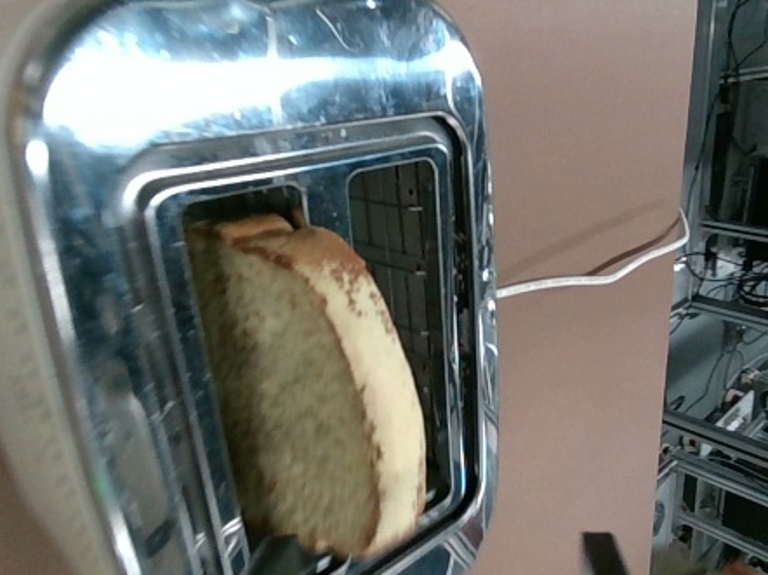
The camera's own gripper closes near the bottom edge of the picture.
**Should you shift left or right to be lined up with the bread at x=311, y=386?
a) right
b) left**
b

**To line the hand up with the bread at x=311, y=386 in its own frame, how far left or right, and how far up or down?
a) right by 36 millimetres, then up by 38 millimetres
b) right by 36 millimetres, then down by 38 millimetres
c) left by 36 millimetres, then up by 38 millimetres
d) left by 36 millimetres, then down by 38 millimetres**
c

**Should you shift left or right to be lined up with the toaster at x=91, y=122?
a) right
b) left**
b

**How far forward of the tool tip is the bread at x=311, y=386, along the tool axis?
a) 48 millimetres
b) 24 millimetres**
b

